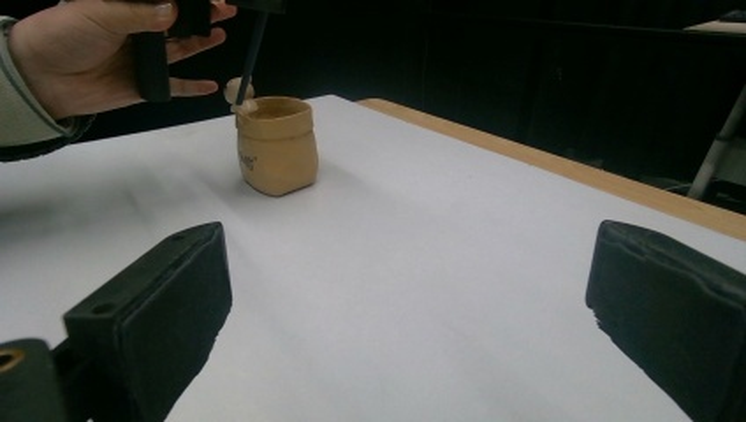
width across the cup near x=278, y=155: 0.074 metres
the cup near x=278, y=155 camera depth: 0.351 metres
